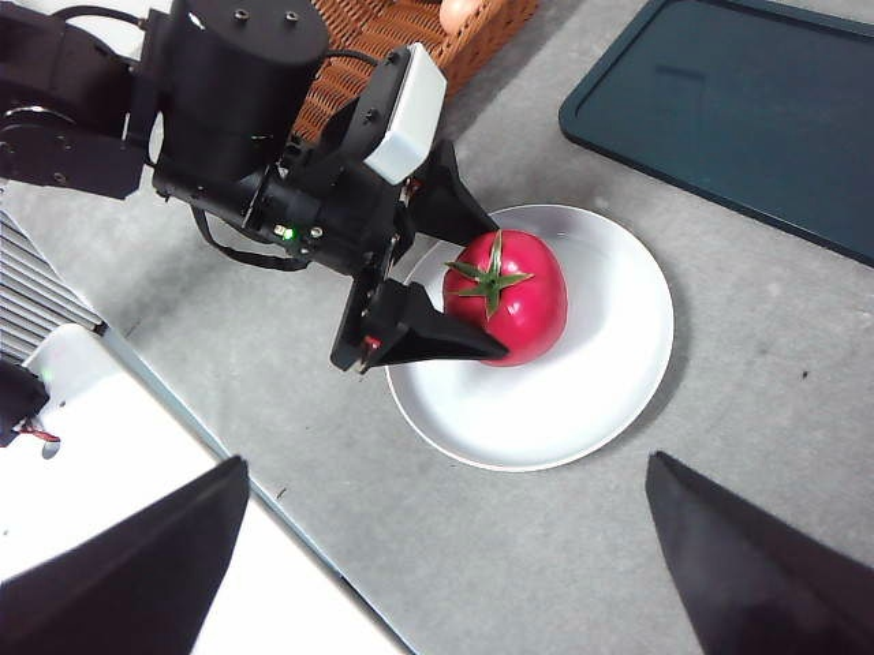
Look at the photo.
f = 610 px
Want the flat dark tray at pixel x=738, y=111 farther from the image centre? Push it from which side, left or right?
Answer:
Left
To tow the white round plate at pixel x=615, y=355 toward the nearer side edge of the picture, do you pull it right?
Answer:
Yes
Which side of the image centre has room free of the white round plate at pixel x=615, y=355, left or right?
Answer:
Left
